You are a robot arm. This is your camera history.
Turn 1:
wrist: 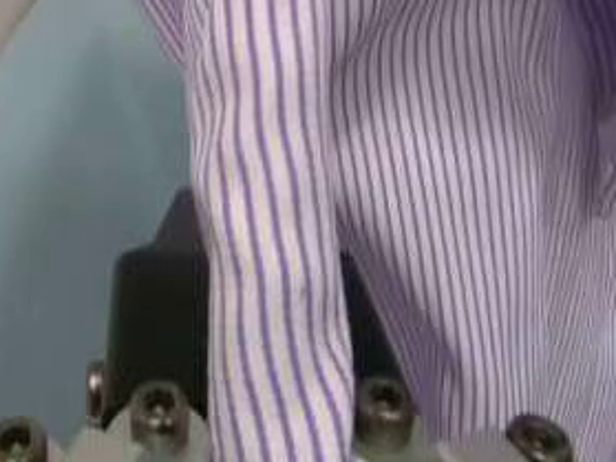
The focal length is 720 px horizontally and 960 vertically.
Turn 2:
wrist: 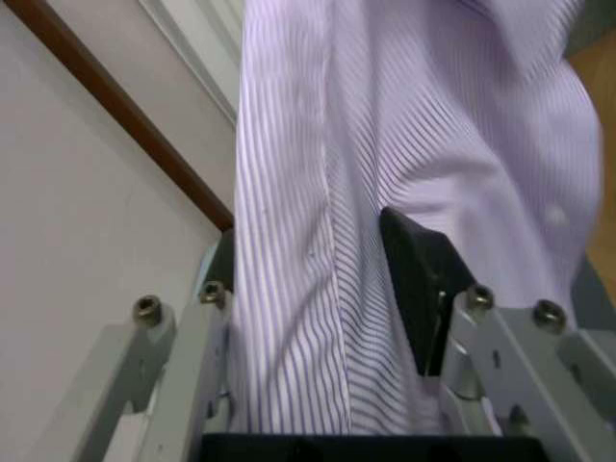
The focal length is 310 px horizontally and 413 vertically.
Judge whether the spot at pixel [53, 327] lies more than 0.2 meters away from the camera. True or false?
true
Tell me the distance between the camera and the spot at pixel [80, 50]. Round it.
about 0.60 meters
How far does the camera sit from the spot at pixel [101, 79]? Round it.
about 0.63 meters
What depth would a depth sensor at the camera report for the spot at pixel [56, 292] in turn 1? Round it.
about 0.63 meters
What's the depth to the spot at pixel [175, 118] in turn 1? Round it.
about 0.77 meters
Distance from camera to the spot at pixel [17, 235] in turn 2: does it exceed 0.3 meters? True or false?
true
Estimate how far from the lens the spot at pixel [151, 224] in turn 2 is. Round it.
about 0.68 meters
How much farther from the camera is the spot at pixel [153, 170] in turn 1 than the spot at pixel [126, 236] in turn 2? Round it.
0.18 meters
